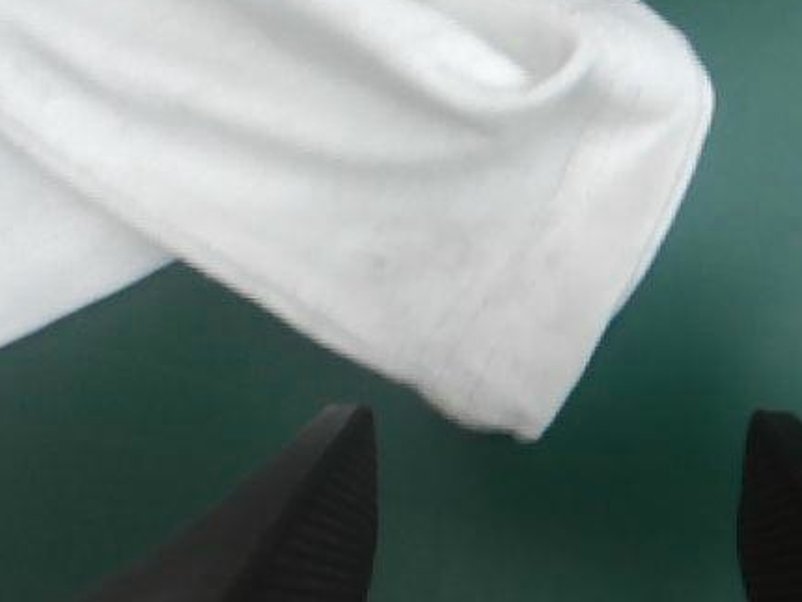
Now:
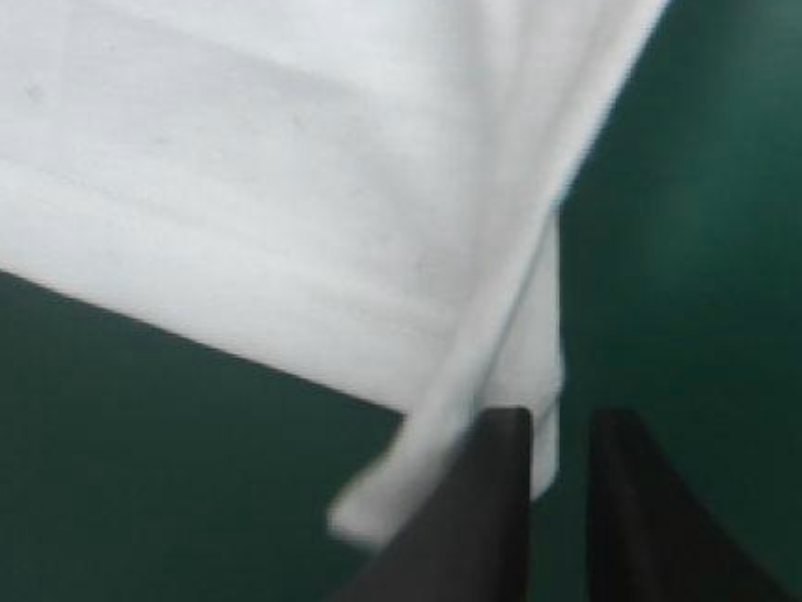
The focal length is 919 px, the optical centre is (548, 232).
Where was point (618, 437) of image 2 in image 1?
on the gripper
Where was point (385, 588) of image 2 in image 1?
on the gripper
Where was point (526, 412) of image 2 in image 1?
on the gripper
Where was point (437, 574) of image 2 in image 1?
on the gripper
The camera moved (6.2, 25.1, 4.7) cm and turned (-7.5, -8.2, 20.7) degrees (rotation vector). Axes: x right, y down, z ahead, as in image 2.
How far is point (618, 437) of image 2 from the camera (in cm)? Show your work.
In image 1: it moves with the camera, so can't triangulate
Estimated depth ≈ 10.8 cm
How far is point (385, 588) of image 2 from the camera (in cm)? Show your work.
In image 1: it moves with the camera, so can't triangulate
Estimated depth ≈ 7.7 cm
